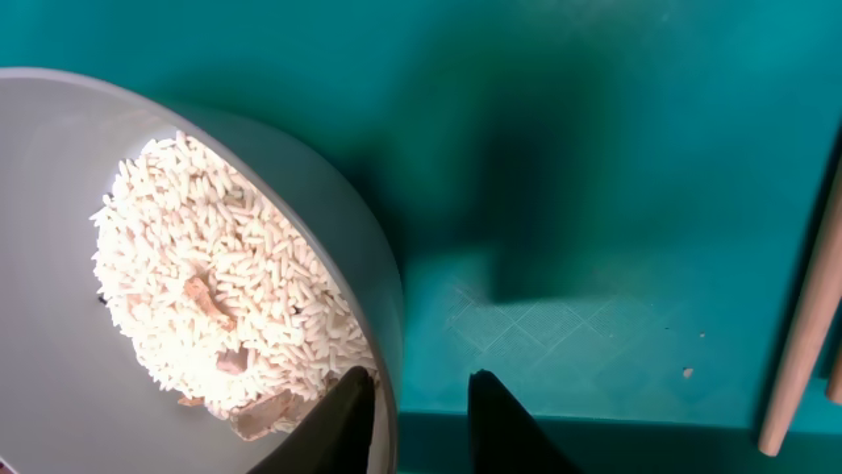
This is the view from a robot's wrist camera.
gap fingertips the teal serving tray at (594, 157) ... 66 millimetres.
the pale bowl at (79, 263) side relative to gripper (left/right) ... Left.
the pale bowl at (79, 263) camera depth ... 127 millimetres.
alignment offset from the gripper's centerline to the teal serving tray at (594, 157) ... Right by 40 millimetres, up by 46 millimetres.
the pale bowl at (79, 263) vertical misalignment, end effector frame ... Up by 9 millimetres.
